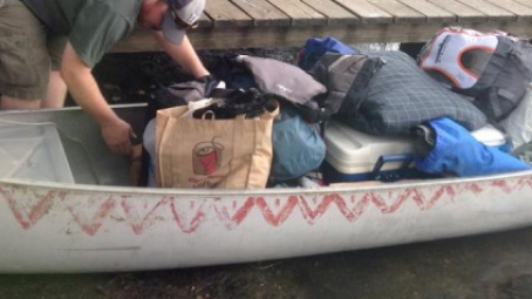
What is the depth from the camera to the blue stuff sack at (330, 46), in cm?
452.3
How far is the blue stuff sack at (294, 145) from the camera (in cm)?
374.8
